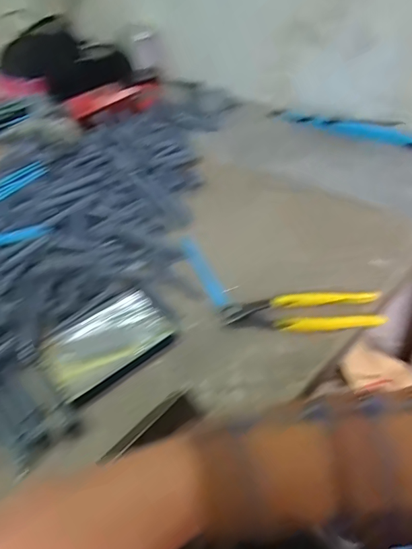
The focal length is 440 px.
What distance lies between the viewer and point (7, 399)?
0.419 metres

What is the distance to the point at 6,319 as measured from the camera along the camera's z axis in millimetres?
473

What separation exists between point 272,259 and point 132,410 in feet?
1.002

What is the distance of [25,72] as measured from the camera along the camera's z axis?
1.084 metres

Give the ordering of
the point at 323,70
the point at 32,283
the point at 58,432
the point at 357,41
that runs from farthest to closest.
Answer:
the point at 323,70 → the point at 357,41 → the point at 32,283 → the point at 58,432

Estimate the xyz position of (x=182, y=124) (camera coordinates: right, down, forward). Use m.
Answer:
(-0.047, -0.295, 0.857)

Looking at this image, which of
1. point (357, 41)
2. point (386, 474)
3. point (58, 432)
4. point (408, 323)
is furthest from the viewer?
point (408, 323)

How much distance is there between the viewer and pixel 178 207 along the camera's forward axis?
0.630m

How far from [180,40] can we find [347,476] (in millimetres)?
891

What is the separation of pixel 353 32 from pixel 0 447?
0.713m

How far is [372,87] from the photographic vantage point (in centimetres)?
68.6

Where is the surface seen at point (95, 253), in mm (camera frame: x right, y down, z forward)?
(-137, -26, 541)

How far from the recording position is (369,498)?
0.214m

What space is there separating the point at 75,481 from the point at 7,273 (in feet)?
1.158

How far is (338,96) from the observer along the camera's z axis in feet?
2.426

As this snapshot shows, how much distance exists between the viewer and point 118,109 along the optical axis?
0.783 metres

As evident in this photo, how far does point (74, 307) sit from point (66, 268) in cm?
6.1

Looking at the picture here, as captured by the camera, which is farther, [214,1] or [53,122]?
[214,1]

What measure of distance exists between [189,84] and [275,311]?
652mm

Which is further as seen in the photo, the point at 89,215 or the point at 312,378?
the point at 89,215

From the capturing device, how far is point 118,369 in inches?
17.82

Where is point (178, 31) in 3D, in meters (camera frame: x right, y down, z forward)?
(-0.055, -0.490, 0.876)
